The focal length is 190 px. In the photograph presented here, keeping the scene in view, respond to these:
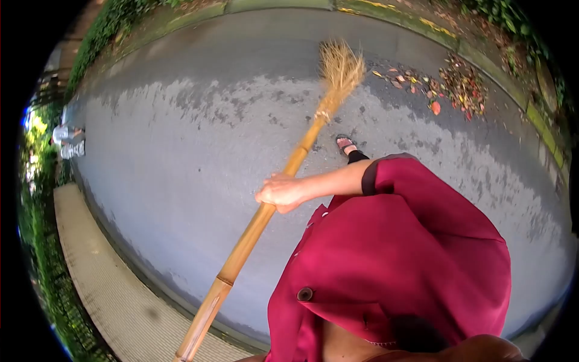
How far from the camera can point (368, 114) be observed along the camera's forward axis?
1044 millimetres

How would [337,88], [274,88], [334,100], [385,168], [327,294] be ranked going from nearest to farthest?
1. [327,294]
2. [385,168]
3. [334,100]
4. [337,88]
5. [274,88]

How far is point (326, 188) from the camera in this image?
0.319m

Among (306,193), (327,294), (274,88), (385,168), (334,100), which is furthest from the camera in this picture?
(274,88)

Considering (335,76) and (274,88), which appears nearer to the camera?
(335,76)

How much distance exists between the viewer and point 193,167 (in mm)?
1392

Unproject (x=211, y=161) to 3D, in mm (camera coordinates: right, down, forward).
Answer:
(-713, -226, 1333)

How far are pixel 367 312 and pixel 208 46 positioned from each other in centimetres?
194.9

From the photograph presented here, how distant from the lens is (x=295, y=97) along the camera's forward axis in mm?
1106

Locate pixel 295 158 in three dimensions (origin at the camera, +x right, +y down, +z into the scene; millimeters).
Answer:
(-15, -77, 447)

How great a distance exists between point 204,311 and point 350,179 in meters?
0.337

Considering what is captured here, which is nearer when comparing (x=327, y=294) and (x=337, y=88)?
(x=327, y=294)

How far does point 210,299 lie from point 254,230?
0.154 meters

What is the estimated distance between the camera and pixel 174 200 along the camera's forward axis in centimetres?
157.1

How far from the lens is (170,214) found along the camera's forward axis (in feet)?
5.440

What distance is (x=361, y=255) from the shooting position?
17.5 centimetres

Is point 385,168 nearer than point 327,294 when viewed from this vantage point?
No

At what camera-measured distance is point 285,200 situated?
1.125ft

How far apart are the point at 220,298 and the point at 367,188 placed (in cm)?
30.7

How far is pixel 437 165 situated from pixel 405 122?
360mm

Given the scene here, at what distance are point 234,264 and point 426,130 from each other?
125.5cm

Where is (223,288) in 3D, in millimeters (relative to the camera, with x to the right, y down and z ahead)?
(-131, 166, 262)

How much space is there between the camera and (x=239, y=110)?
3.926 feet
